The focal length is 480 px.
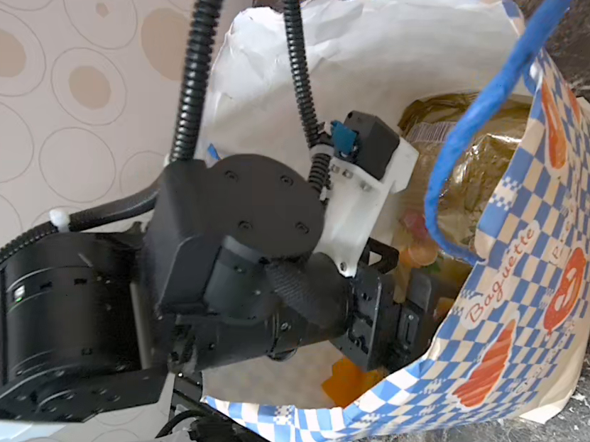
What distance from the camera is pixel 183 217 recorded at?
0.201 metres

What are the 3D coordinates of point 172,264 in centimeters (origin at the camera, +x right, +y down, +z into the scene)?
(-4.8, 1.8, 20.3)

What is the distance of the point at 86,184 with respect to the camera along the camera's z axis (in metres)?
0.807

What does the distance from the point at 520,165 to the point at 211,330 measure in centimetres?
16.7

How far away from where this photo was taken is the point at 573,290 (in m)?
0.256

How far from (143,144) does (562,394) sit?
2.396ft

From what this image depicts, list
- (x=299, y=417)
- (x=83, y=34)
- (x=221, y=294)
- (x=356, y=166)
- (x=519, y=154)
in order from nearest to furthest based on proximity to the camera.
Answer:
(x=519, y=154)
(x=221, y=294)
(x=299, y=417)
(x=356, y=166)
(x=83, y=34)

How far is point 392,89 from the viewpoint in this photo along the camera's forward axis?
1.506 ft

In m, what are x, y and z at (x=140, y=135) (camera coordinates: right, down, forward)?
(-0.245, -0.124, 0.858)

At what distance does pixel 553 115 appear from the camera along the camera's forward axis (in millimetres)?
210

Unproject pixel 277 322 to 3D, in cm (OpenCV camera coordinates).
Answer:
(-0.8, 5.6, 27.3)

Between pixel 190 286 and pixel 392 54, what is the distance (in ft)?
0.911

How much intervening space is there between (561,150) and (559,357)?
0.539ft

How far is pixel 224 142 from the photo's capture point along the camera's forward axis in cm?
39.5

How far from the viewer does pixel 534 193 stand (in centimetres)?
20.6

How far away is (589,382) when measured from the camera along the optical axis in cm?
35.9

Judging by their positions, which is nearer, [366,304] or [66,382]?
[66,382]

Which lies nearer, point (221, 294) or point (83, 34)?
point (221, 294)

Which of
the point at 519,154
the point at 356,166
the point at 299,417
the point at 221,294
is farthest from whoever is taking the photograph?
the point at 356,166

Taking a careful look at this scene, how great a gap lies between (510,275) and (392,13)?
20.0cm

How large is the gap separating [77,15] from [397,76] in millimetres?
565

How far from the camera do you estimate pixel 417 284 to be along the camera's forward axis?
29.1 cm

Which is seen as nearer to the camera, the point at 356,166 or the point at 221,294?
the point at 221,294
